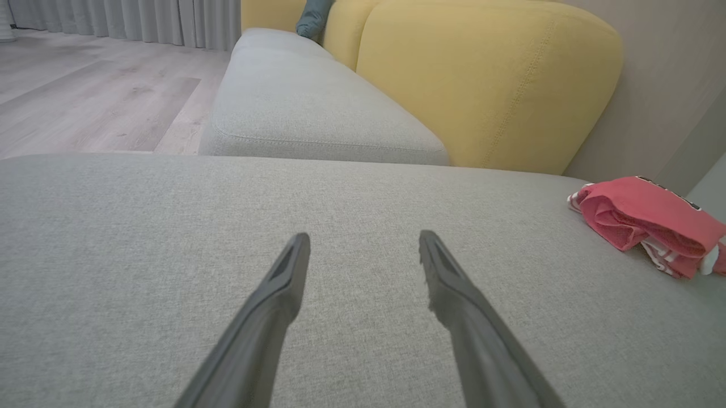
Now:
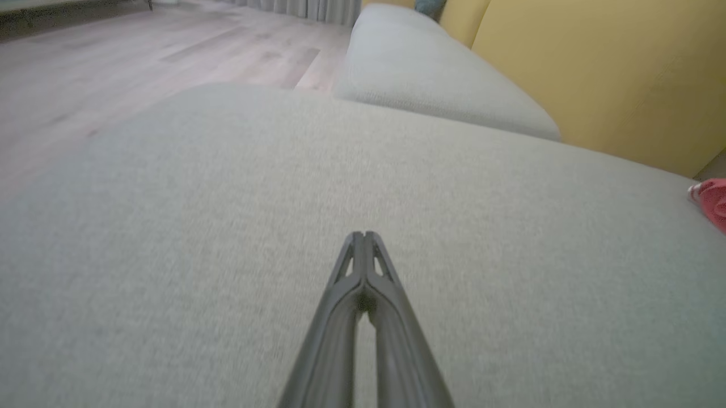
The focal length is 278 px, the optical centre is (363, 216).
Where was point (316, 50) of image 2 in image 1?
[196, 80]
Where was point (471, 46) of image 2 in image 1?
[355, 68]
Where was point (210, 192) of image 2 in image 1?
out of view
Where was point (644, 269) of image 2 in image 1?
[550, 328]
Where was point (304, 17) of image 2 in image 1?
[180, 45]
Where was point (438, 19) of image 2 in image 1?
[321, 42]
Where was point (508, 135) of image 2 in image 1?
[391, 173]
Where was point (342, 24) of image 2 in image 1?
[225, 50]
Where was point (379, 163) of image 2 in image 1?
[217, 264]
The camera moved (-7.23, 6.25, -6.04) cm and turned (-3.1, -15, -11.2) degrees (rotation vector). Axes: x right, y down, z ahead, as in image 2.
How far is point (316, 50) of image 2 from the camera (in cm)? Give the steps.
Match in image 1: (196, 80)
Lens distortion: small
With the camera's turn undone = (196, 80) rotated by (3.1, 15, 11.2) degrees = (307, 54)
Parallax in x = 307 - 316 = -9 px, too small to triangulate
Depth by eye ~ 213.3 cm
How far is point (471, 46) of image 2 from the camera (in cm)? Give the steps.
Match in image 1: (355, 68)
Lens distortion: small
With the camera's turn undone = (355, 68) rotated by (3.1, 15, 11.2) degrees = (463, 50)
Parallax in x = 463 - 471 = -8 px, too small to triangulate
Depth by eye ~ 144.9 cm
